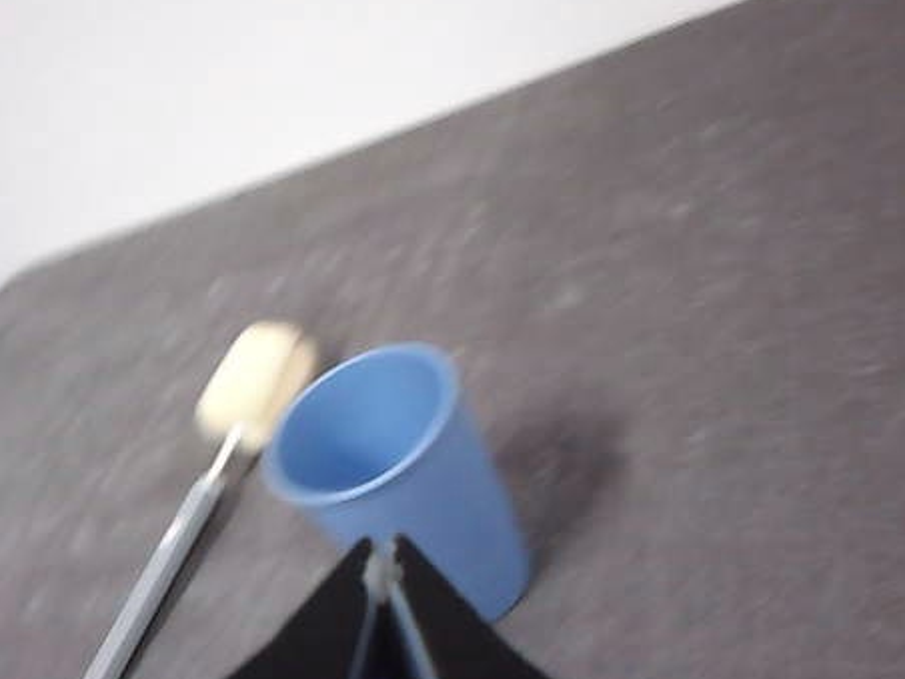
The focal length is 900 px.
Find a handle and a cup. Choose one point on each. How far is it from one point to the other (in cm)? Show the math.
Handle: pixel (103, 673), depth ~ 45.8 cm
Cup: pixel (379, 453), depth ~ 39.7 cm
Difference across the image ~ 18.1 cm
Depth difference = 45.8 - 39.7 = 6.1 cm
Total distance = sqrt(difference across the image**2 + depth difference**2) = sqrt(18.1**2 + 6.1**2) = 19.1 cm
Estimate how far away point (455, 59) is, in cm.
77.5
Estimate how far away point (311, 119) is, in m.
0.852
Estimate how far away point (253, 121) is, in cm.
86.9
